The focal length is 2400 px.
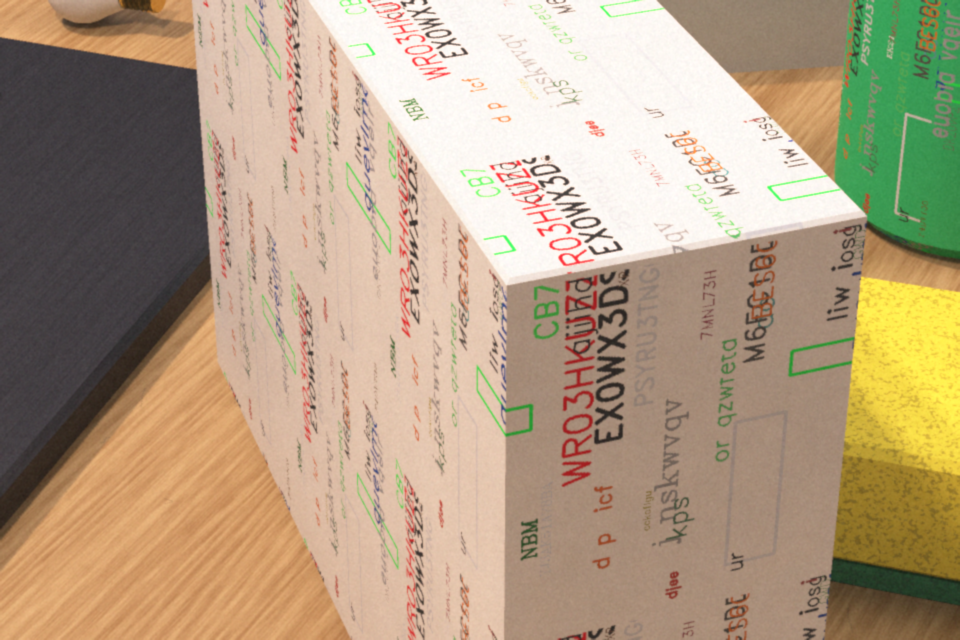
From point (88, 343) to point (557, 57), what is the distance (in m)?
0.207

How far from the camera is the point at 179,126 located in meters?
0.688

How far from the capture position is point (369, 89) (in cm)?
41.8

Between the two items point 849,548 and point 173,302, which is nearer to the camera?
point 849,548

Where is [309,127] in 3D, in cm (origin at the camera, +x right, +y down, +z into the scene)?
(-3.3, -3.7, 46.6)

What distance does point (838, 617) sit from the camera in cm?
52.4

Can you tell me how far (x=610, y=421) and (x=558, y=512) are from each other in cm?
1.8

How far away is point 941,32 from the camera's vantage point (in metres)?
0.612

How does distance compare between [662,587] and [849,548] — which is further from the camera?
[849,548]

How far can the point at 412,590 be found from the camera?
456mm

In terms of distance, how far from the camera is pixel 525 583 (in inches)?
15.62

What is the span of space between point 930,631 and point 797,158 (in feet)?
0.534

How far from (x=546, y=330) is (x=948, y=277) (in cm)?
29.5

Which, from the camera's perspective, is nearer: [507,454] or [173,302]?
[507,454]

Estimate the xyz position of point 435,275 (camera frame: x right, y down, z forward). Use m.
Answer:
(-0.007, -0.007, 0.400)

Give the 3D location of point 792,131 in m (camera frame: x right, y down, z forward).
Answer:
(0.092, -0.056, 0.710)

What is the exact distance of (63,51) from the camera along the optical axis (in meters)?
0.728

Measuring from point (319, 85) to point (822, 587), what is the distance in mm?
132

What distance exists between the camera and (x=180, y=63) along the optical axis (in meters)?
0.748

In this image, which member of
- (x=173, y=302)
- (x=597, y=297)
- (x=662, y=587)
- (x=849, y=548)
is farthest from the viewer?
(x=173, y=302)

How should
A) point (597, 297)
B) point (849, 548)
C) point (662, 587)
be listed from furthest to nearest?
point (849, 548) > point (662, 587) > point (597, 297)

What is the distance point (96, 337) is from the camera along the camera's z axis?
59.5cm
